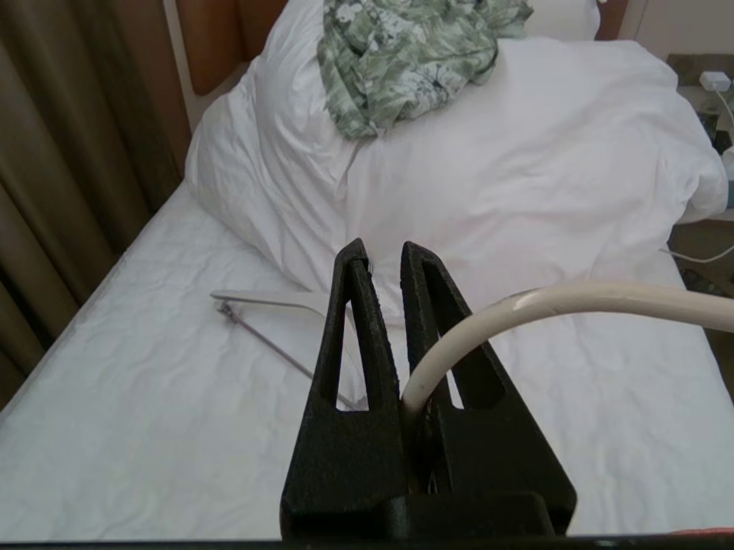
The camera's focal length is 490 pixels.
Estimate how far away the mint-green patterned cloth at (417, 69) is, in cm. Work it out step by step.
Physical size: about 29.4 cm
Opposite edges: (320, 69), (492, 69)
Size in the image = 492 - 320 = 172 px
Distance from the camera = focal length * physical size / size in the image = 490 * 29.4 / 172 = 83.8 cm
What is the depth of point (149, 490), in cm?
71.4
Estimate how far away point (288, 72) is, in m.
0.896
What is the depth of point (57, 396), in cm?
83.2
